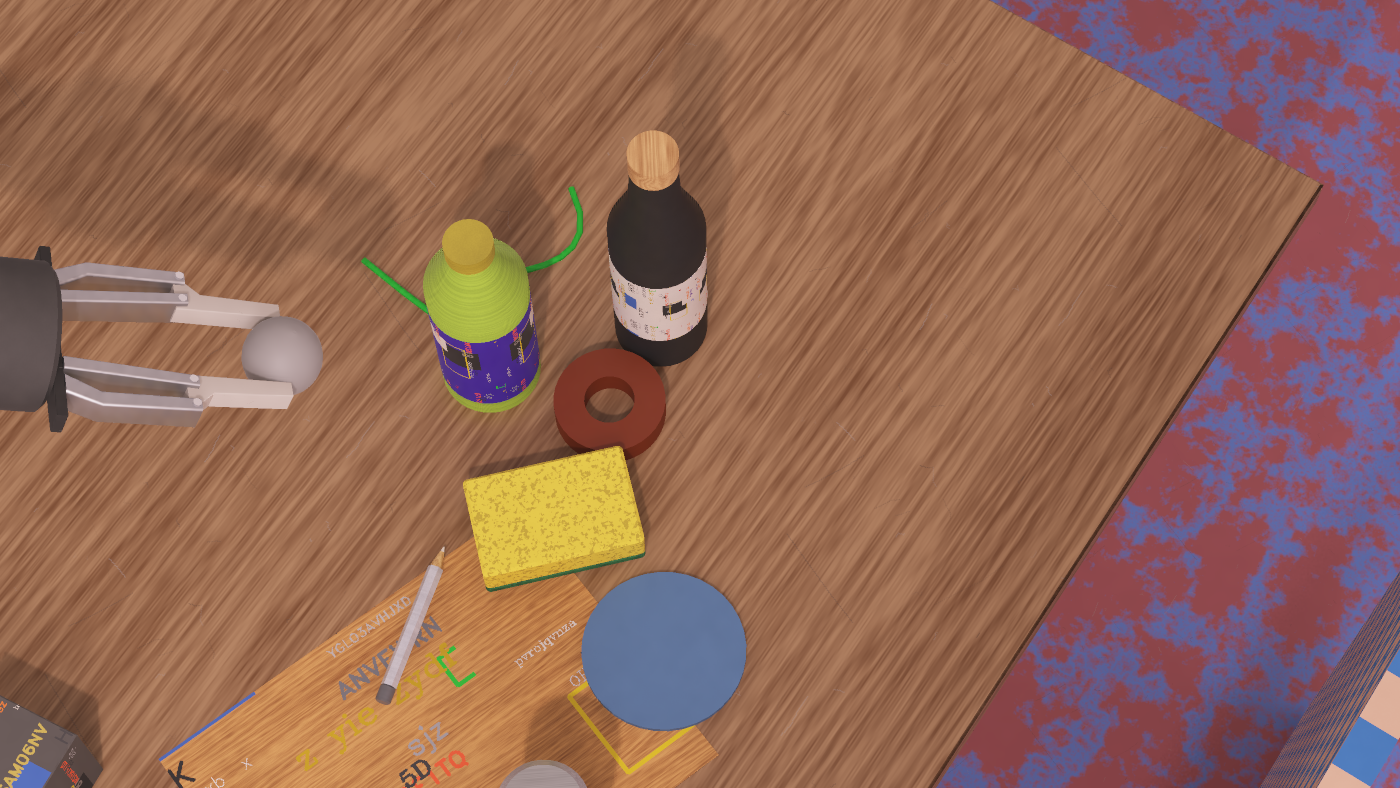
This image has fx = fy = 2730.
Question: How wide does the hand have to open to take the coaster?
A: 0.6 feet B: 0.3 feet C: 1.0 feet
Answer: B

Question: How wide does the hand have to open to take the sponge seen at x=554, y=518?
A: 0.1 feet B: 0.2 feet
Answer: B

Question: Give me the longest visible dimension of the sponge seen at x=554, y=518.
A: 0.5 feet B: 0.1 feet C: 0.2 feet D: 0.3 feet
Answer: D

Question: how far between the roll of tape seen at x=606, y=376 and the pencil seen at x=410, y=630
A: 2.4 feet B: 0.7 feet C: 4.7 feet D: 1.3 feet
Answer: B

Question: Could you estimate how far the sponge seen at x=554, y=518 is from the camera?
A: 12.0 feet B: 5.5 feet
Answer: B

